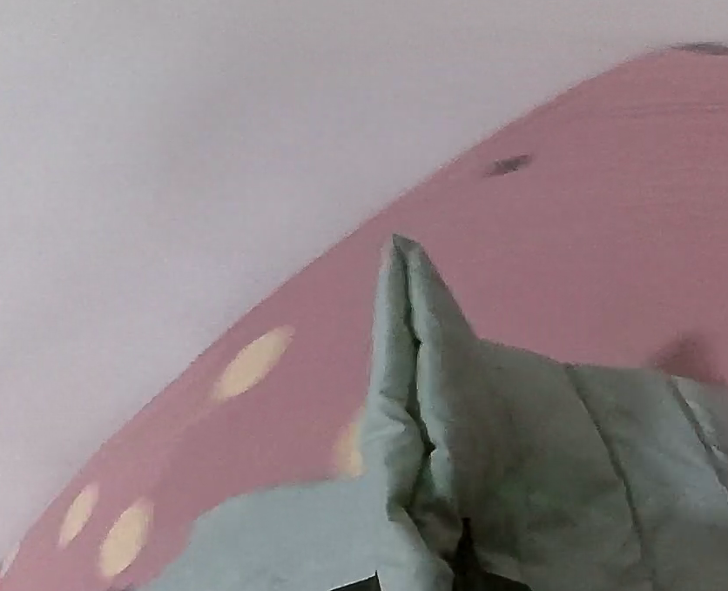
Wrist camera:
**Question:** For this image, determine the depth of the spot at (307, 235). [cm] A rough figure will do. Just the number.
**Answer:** 77

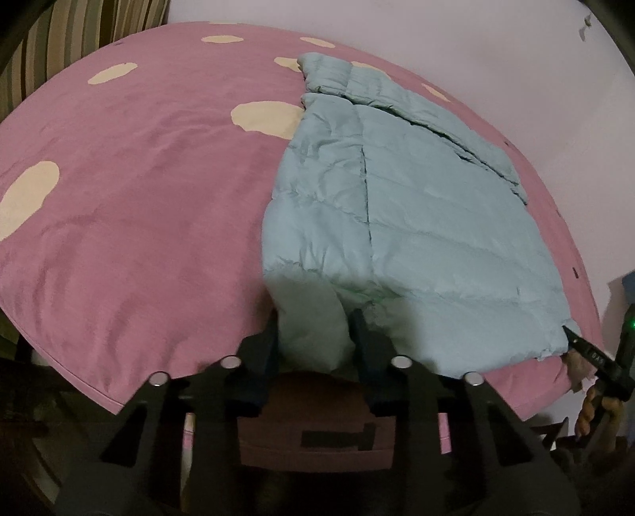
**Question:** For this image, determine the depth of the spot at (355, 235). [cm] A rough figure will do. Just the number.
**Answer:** 14

